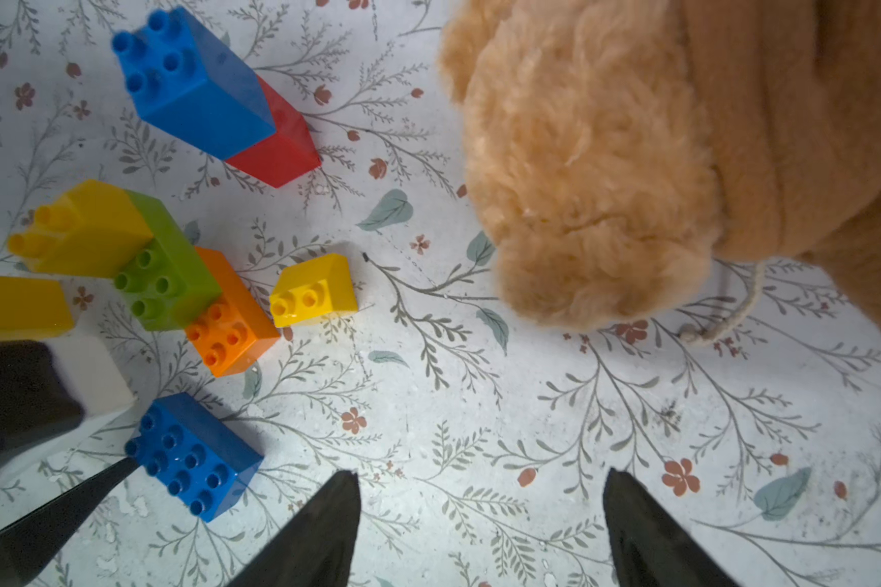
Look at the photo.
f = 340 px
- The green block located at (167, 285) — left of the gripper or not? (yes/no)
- Yes.
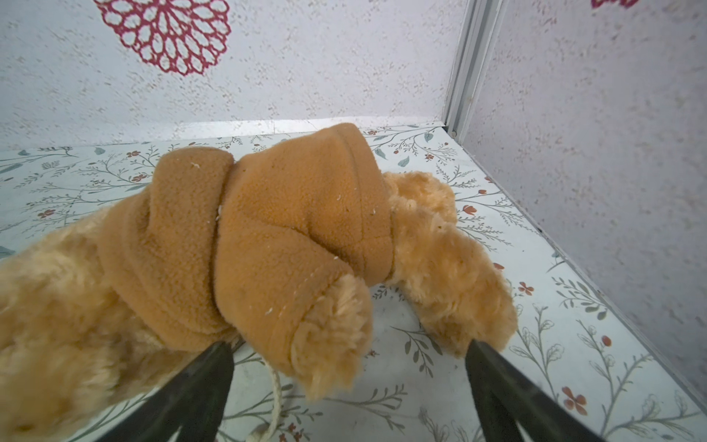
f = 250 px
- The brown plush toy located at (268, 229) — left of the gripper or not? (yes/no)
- Yes.
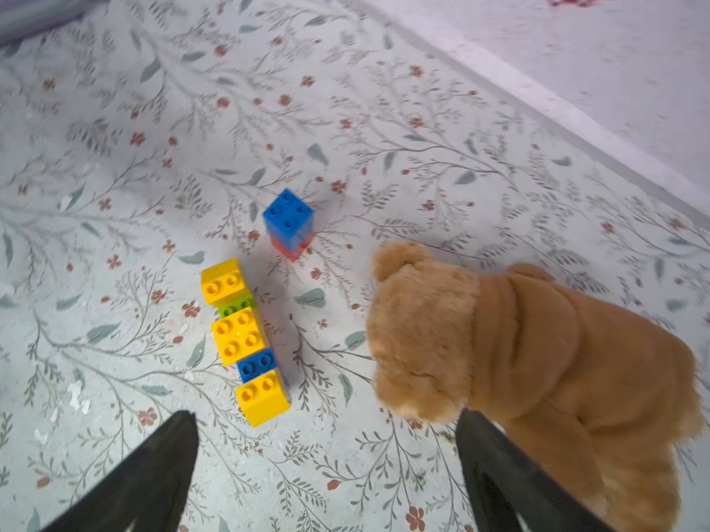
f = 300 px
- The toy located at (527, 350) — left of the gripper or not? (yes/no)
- No.
